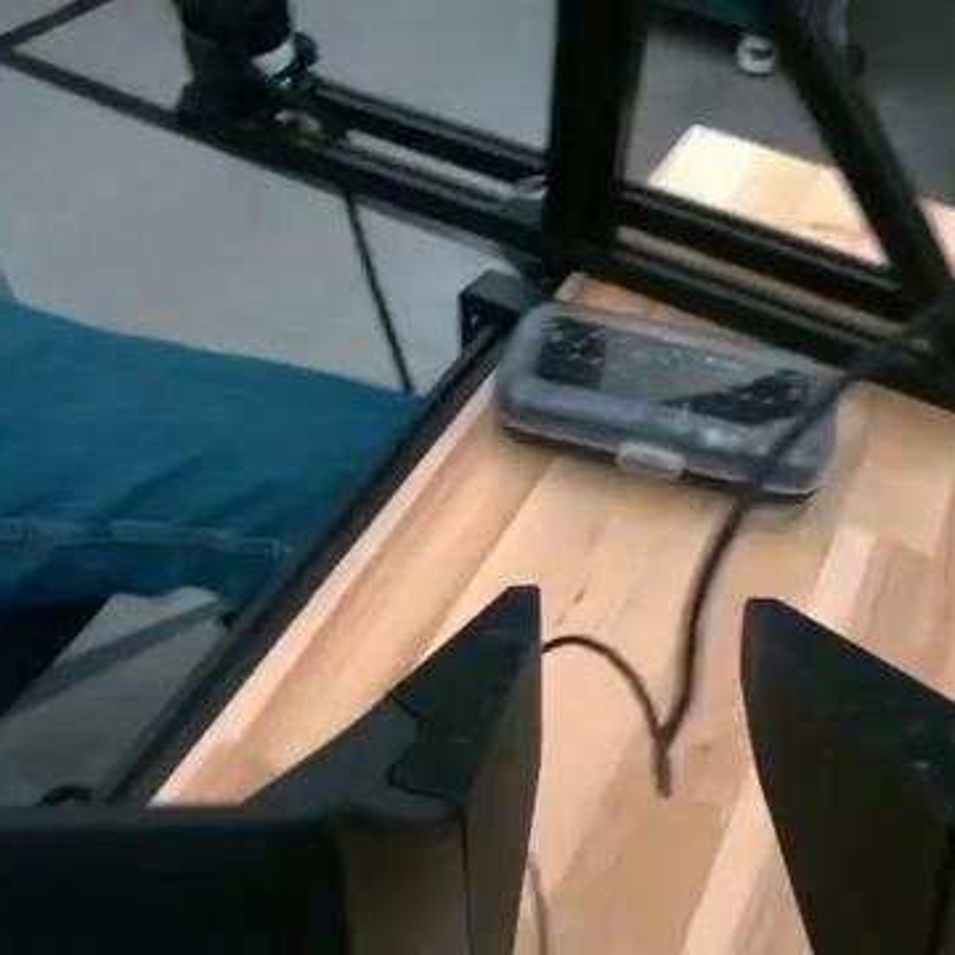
left or right from the jaws to the grey case at [667, 420]: right
the grey case at [667, 420] ahead of fingertips along the approach axis: 0.27 metres
